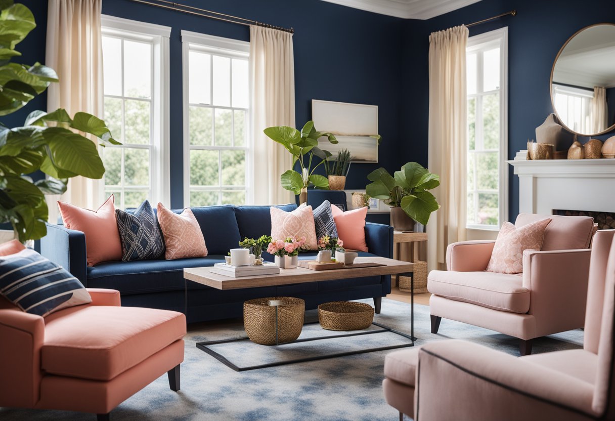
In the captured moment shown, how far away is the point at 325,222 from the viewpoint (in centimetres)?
516

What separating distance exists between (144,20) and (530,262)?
3858mm

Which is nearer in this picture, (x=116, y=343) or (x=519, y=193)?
(x=116, y=343)

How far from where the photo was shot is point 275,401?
2.85 meters

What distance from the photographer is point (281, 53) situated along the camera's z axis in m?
5.98

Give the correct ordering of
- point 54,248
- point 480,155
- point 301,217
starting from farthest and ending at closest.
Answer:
point 480,155 > point 301,217 > point 54,248

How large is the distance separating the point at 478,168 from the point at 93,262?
13.5 feet

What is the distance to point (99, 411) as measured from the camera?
7.64 ft

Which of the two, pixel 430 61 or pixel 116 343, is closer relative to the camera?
pixel 116 343

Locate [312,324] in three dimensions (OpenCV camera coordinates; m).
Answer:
(0.04, 0.87, 4.49)

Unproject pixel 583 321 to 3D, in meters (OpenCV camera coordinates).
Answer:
(1.77, 0.71, 3.79)

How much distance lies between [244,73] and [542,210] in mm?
3201

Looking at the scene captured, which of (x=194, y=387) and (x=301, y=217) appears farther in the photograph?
(x=301, y=217)

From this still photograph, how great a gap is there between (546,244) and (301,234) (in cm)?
190

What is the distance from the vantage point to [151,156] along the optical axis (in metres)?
5.46

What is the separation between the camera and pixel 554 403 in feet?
4.92

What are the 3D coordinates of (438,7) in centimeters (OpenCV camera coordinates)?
(147, -228, 664)

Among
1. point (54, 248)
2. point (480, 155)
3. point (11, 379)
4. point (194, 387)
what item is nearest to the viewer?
point (11, 379)

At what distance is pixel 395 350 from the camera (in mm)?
3785

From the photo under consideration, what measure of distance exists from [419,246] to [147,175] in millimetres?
3131

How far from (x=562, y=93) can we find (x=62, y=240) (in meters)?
4.41

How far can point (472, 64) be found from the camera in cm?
638

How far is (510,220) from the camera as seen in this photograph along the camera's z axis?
5926 mm
